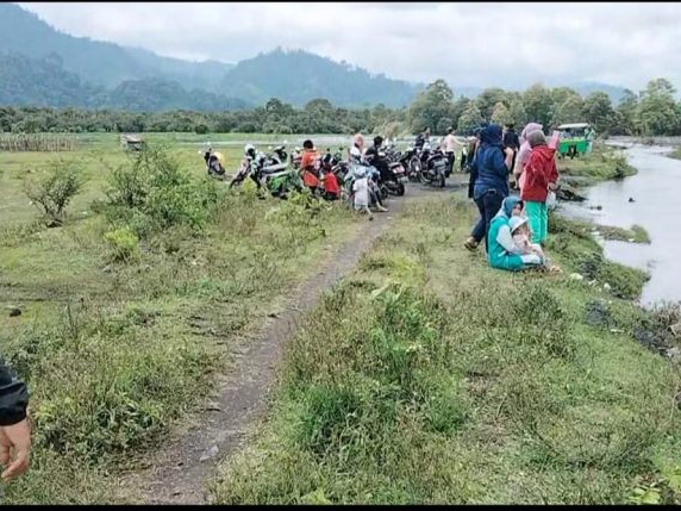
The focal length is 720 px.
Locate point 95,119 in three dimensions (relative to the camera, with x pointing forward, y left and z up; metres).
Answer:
(35.83, 12.34, 6.85)

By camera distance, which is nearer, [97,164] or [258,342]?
[258,342]

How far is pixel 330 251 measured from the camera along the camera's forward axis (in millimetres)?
10046

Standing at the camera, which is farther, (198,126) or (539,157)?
(198,126)

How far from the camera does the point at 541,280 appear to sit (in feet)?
26.6

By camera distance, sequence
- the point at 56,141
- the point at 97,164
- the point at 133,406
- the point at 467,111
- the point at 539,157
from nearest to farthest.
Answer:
the point at 133,406, the point at 539,157, the point at 467,111, the point at 97,164, the point at 56,141

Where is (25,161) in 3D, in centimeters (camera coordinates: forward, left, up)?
(2584, 1148, 343)

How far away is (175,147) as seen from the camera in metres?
14.4

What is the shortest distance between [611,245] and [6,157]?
23.9 m

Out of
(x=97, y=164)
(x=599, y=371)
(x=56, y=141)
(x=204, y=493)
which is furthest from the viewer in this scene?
(x=56, y=141)

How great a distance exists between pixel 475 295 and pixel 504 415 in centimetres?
267

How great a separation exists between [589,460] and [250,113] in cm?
2484

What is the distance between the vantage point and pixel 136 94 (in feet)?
234

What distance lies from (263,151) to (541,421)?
15.1m

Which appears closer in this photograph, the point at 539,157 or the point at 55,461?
the point at 55,461

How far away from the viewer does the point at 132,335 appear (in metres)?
5.77

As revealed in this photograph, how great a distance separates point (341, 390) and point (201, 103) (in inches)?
2678

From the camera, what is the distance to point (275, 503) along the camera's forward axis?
331 cm

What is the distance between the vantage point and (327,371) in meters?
4.64

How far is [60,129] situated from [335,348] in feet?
116

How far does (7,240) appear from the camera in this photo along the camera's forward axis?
10690mm

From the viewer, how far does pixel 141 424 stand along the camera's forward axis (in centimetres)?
426

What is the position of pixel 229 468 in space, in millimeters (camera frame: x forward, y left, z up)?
(3791, 592, -1133)
